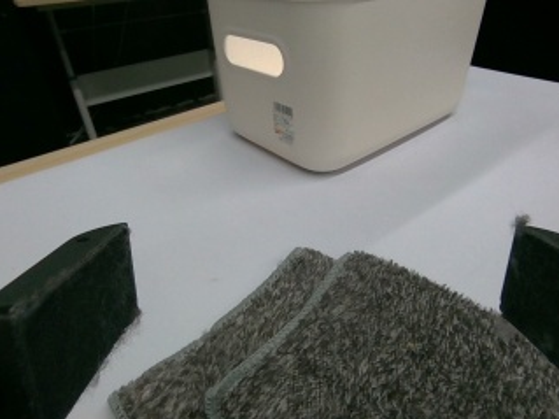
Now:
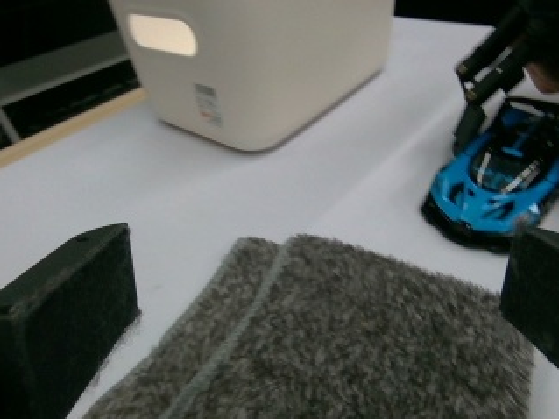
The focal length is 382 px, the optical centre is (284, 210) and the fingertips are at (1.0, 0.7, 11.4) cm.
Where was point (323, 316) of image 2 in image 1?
[370, 330]
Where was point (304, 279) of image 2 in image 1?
[356, 293]
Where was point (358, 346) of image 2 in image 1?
[402, 364]
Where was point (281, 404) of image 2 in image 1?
[320, 403]
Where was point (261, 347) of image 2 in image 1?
[308, 348]
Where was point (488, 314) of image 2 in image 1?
[540, 357]
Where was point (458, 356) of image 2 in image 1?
[504, 393]
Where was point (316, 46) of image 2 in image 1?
[394, 81]
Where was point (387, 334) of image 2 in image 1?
[432, 359]
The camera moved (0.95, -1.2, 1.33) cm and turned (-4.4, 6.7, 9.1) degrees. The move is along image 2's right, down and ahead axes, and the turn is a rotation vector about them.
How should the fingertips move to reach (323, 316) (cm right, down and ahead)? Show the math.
Match in image 1: (370, 330)
Lens distortion: small
With the camera's turn undone = (370, 330) rotated by (4.4, -6.7, -9.1) degrees = (338, 285)
Parallax in y = 285 - 316 = -31 px
Pixels from centre = 285 - 210 = 75 px
Depth = (focal length × move down - pixels from centre × move ahead) / parallax = (382 × (-1.2) - 75 × 1.33) / (-31) = (-458.4 - 99.75) / (-31) = -558.15 / (-31) = 18.0 cm
Right of the camera = (x - centre x) × depth / focal length = (323 - 284) × 18.0 / 382 = 1.8 cm
Down from the camera = (y - centre y) × depth / focal length = (316 - 210) × 18.0 / 382 = 5.0 cm
Offset = (right, down, depth) - fingertips = (1.8, 5.0, 18.0) - (1.0, 0.7, 11.4) = (0.8, 4.3, 6.6) cm
Between the fingers? no
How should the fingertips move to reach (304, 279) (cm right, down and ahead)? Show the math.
Match in image 1: (356, 293)
Lens distortion: small
With the camera's turn undone = (356, 293) rotated by (4.4, -6.7, -9.1) degrees = (320, 253)
Parallax in y = 253 - 279 = -26 px
Pixels from centre = 253 - 210 = 43 px
Depth = (focal length × move down - pixels from centre × move ahead) / parallax = (382 × (-1.2) - 43 × 1.33) / (-26) = (-458.4 - 57.19) / (-26) = -515.59 / (-26) = 19.8 cm
Right of the camera = (x - centre x) × depth / focal length = (304 - 284) × 19.8 / 382 = 1.0 cm
Down from the camera = (y - centre y) × depth / focal length = (279 - 210) × 19.8 / 382 = 3.6 cm
Offset = (right, down, depth) - fingertips = (1.0, 3.6, 19.8) - (1.0, 0.7, 11.4) = (0.0, 2.9, 8.4) cm
Between the fingers? no
